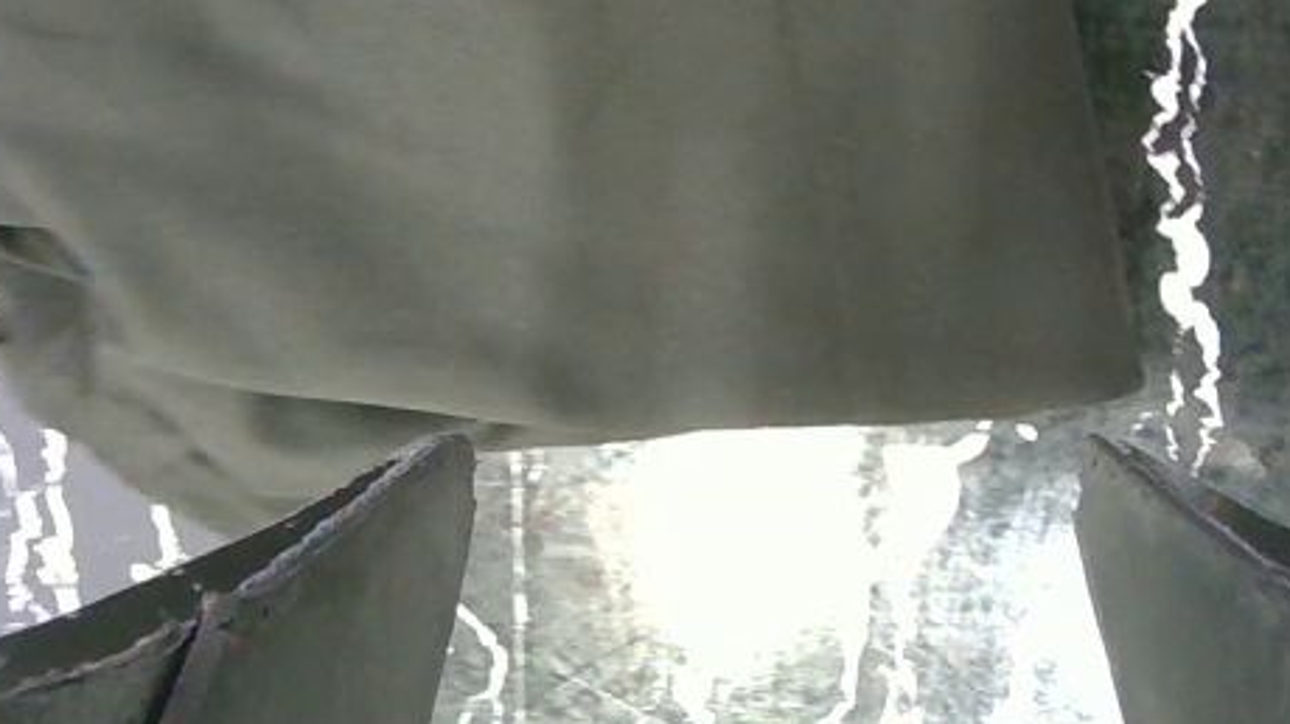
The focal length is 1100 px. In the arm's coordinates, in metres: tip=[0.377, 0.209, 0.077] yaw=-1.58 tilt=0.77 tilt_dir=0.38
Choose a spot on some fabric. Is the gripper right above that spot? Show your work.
Fabric: at (534, 40)
Spot straight below the gripper: (848, 398)
Gap right in the image ≈ -0.048 m
Gap up in the image ≈ 0.060 m
Image right, in the arm's axes = (cos(yaw), sin(yaw)) = (cos(-1.58), sin(-1.58)) = (-0.009, -1.000)
Image up, in the arm's axes = (-sin(yaw), cos(yaw)) = (1.000, -0.009)
Move = gap right × image right + gap up × image up = -0.048 × (-0.009, -1.000) + 0.060 × (1.000, -0.009) = (0.060, 0.047) m
Target = tip + move = (0.377, 0.209) + (0.060, 0.047) = (0.437, 0.256) m
Length of the move = √(0.060² + 0.047²) = 0.076 m
Lined up (within 0.02 m)? 0.076 ≥ 0.02, so no
